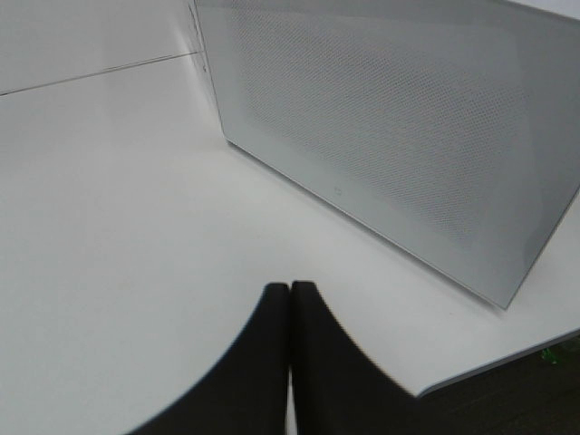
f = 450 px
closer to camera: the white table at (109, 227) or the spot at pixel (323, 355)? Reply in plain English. From the camera's viewpoint, the closer of the white table at (109, 227) and the spot at pixel (323, 355) is the spot at pixel (323, 355).
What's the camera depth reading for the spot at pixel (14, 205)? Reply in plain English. Measured from the camera, the spot at pixel (14, 205) is 51.0 cm away.
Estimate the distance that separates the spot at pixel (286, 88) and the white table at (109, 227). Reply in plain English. The vector from the spot at pixel (286, 88) to the white table at (109, 227) has a length of 24.2 cm.
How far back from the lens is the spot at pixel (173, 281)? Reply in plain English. The photo places the spot at pixel (173, 281) at a depth of 42.3 cm.
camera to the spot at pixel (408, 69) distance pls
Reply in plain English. The photo places the spot at pixel (408, 69) at a depth of 28.2 cm.
